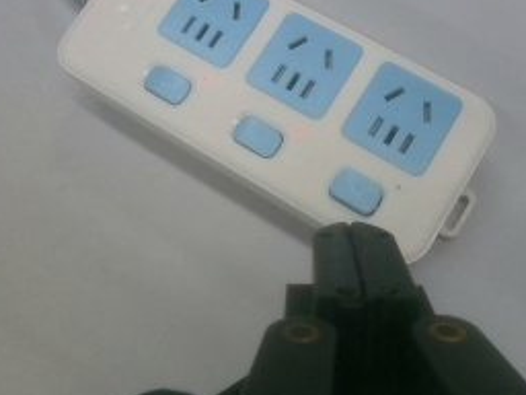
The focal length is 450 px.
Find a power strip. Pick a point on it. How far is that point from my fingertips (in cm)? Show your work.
Where the fingertips would meet: pixel (344, 254), depth ≈ 11.2 cm
Power strip: pixel (333, 124), depth ≈ 16.4 cm
Forward = object depth - fingertip depth = 16.4 - 11.2 = 5.2 cm
Right of the fingertips ≈ 0.0 cm
Down from the fingertips ≈ -4.4 cm
Total distance = √(forward² + right² + down²) = √(5.2² + 0.0² + (-4.4)²) = 6.8 cm
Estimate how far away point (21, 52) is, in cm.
21.1
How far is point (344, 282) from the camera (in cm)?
8.7
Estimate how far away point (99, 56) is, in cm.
17.6
